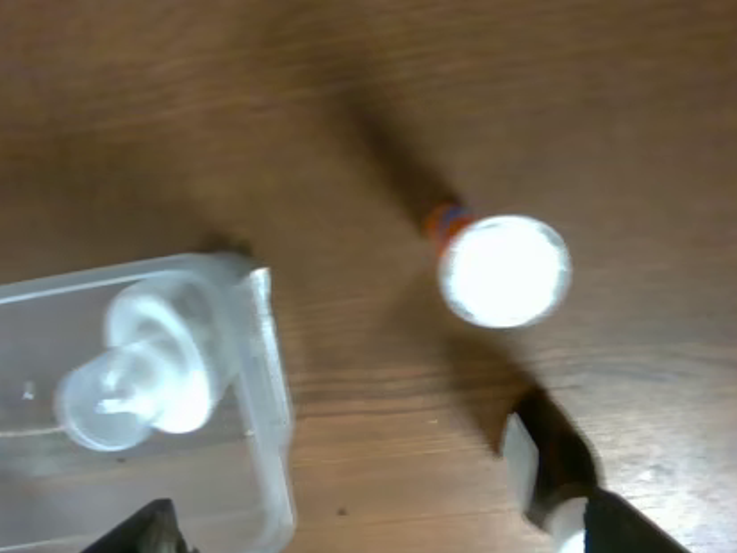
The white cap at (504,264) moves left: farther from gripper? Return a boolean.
false
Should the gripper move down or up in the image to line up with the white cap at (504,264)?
up
